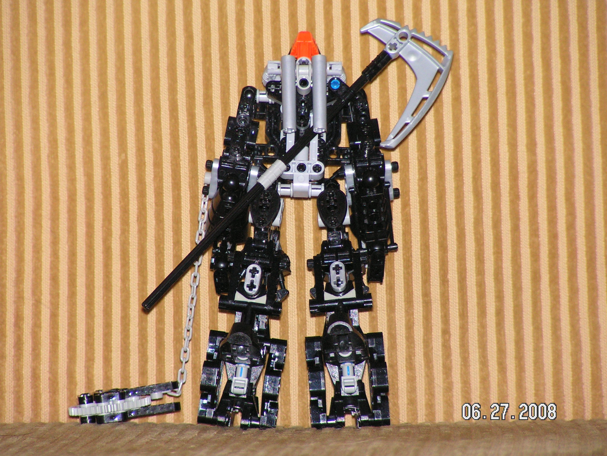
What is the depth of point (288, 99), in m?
2.04
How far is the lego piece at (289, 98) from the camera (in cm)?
204.0
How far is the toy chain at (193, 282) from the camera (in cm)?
203.0
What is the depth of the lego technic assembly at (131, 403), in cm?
202.0
